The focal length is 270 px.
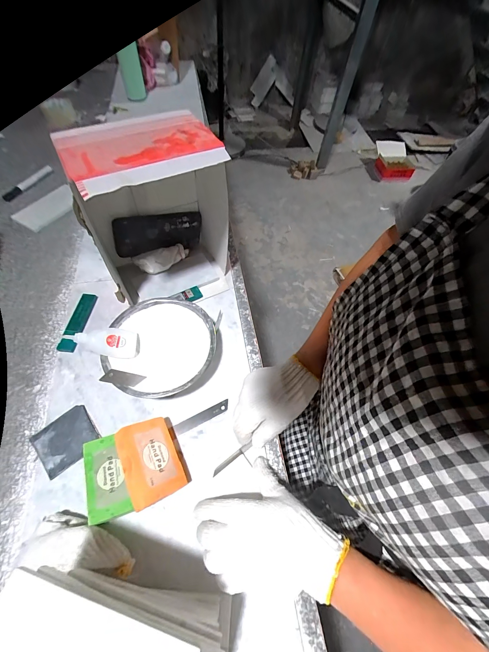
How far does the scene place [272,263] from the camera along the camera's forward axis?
1715 mm

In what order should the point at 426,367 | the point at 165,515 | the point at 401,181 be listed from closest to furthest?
the point at 426,367 < the point at 165,515 < the point at 401,181

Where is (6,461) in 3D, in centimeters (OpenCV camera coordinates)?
(-32.9, 18.7, 37.8)

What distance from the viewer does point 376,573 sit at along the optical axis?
9.95 inches

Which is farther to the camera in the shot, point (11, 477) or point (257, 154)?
point (257, 154)

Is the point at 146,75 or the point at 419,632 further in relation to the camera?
the point at 146,75

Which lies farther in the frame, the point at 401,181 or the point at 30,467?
the point at 401,181

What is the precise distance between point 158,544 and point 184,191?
20.50 inches

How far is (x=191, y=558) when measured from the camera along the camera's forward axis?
1.074 feet

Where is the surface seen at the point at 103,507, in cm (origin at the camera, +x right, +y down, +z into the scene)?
(-16.4, 21.2, 32.0)

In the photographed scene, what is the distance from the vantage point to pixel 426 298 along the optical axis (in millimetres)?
170

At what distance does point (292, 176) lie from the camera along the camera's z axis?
2.314 m

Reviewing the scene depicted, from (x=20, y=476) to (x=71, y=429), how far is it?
0.081m

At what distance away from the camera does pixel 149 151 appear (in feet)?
1.071

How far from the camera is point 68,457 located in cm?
37.1

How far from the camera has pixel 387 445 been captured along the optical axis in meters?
0.169

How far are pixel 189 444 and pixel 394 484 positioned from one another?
0.288 m

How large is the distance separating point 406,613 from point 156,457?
0.280 m

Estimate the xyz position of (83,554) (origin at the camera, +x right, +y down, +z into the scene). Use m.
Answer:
(-0.173, 0.246, 0.294)

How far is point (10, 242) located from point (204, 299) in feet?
1.490

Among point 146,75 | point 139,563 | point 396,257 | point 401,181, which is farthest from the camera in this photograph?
point 401,181

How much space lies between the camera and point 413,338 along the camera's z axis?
16.3 centimetres

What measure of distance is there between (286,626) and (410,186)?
277.1cm
